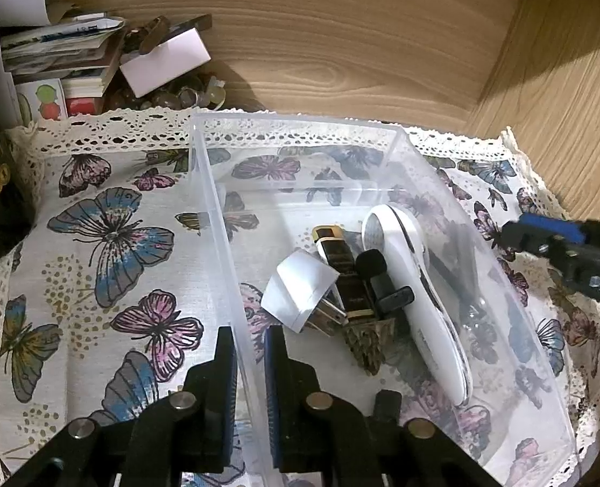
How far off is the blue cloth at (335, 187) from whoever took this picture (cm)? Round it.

I can't see the blue cloth here.

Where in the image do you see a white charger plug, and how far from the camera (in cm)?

(300, 287), 17 centimetres

